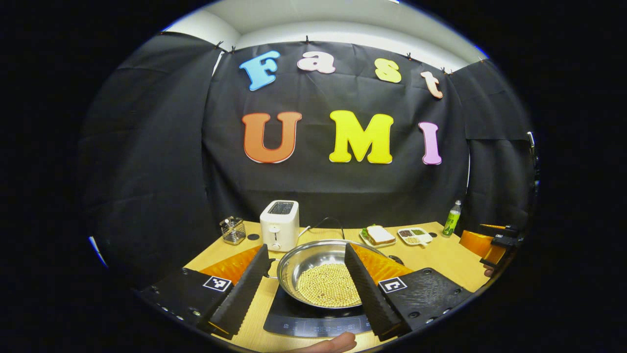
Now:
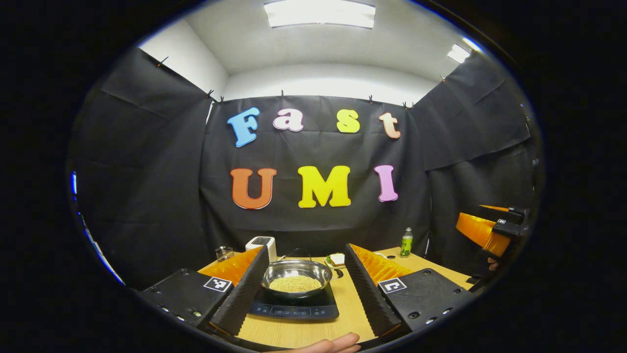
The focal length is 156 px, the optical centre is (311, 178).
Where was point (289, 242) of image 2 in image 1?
[317, 208]
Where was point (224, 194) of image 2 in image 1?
[233, 146]
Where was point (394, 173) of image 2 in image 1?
[438, 134]
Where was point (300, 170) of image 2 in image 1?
[332, 115]
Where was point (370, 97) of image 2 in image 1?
[408, 54]
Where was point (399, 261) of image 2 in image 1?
[443, 239]
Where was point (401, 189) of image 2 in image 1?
[444, 153]
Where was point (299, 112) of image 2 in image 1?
[328, 55]
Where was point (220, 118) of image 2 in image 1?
[230, 66]
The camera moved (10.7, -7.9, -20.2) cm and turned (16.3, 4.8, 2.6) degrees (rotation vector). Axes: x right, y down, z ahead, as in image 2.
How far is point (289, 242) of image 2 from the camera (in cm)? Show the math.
Match in image 1: (317, 208)
Lens distortion: too large to triangulate
Estimated depth ≈ 90.6 cm
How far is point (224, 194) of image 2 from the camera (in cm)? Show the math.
Match in image 1: (233, 146)
Lens distortion: too large to triangulate
Estimated depth ≈ 93.7 cm
